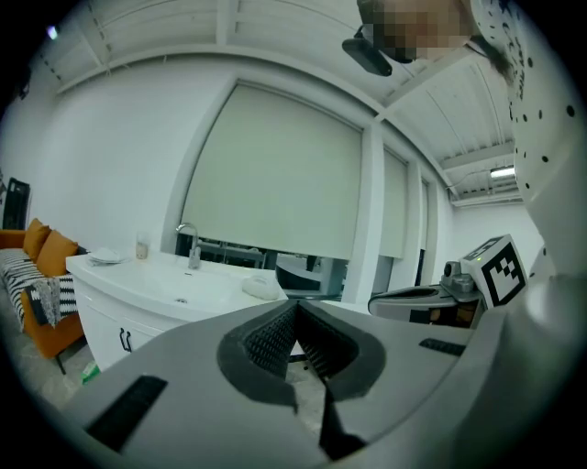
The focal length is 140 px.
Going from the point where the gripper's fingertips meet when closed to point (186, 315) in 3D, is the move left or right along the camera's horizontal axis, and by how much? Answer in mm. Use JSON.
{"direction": "left", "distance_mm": 328}

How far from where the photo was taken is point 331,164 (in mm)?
1240

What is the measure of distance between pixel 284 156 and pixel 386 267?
6.382ft

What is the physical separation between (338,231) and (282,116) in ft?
4.04

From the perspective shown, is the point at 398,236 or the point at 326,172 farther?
the point at 398,236

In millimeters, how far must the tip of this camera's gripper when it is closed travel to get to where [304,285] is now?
1684

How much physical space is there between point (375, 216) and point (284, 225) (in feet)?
2.89

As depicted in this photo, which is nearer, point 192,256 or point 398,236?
point 192,256

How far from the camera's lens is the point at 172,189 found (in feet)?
2.27

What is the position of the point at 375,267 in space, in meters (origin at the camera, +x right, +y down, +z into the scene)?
(0.806, 0.344, 1.212)

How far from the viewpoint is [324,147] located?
3.995ft

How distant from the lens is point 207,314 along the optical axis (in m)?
0.34

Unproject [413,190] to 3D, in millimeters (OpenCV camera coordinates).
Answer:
(1742, -611, 1584)

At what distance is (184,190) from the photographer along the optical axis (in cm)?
83.7

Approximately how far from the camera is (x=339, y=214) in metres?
1.26

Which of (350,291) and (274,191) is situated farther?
(350,291)

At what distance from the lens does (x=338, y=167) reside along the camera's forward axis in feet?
4.16

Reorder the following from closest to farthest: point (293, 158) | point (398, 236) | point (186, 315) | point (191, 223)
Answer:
1. point (186, 315)
2. point (191, 223)
3. point (293, 158)
4. point (398, 236)

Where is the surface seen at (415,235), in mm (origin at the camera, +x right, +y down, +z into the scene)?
(1645, 53, 1506)

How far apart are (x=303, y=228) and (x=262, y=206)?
1.231ft

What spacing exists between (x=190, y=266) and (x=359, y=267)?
4.346 feet

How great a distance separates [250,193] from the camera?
1.01 meters

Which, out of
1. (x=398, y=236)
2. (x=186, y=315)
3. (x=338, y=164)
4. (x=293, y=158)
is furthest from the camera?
(x=398, y=236)

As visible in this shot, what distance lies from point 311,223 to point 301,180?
38.3 cm

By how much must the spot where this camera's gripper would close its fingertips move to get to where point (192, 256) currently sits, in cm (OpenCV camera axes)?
(-56.7, 8.0, 54.8)

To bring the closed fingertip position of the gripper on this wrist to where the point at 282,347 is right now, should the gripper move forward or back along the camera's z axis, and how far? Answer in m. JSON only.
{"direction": "back", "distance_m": 0.037}

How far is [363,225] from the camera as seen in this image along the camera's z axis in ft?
4.08
